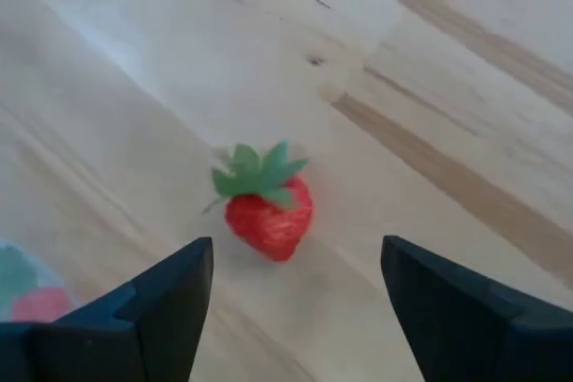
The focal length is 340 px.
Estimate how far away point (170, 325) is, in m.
0.07
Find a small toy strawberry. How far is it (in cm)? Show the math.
Location: (270, 207)
Edge pixels: (257, 153), (272, 259)
Apparent size = √((272 - 257)² + (259 - 153)²) = 107 px
Actual size ≈ 4.4 cm
Depth = focal length × actual size / apparent size = 340 × 4.4 / 107 = 14.0 cm
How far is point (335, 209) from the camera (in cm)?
13.8
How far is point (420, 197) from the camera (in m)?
0.13
